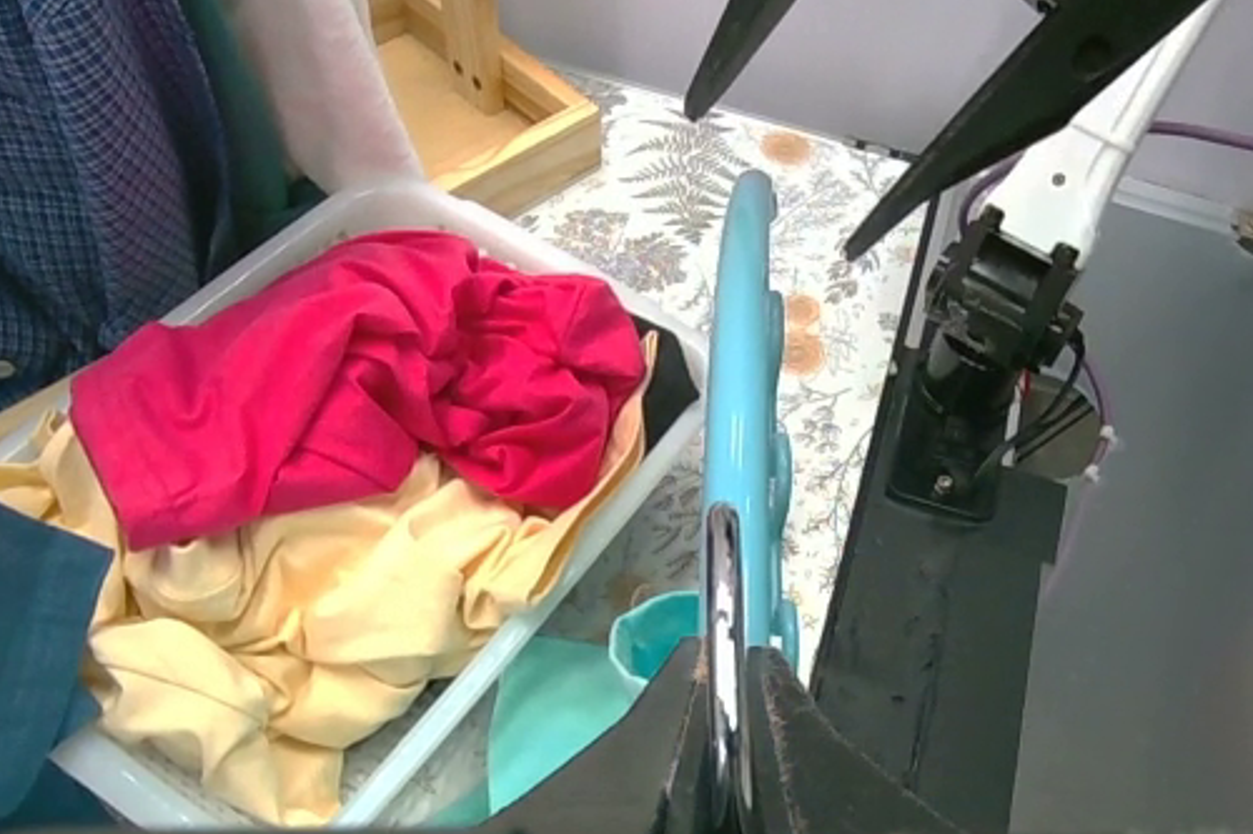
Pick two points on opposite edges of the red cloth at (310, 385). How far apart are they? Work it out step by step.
True size ≈ 26.0 cm
Edges: (70, 409), (639, 354)
Size in pixels = sqrt((639 - 70)^2 + (409 - 354)^2) = 572 px
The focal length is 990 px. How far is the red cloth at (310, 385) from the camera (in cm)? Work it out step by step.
Distance from the camera = focal length * true size / size in pixels = 990 * 26.0 / 572 = 45.0 cm
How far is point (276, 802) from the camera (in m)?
0.435
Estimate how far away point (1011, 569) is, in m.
0.614
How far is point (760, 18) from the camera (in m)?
0.246
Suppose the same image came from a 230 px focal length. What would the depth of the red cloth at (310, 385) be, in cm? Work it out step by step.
Distance from the camera = focal length * true size / size in pixels = 230 * 26.0 / 572 = 10.5 cm
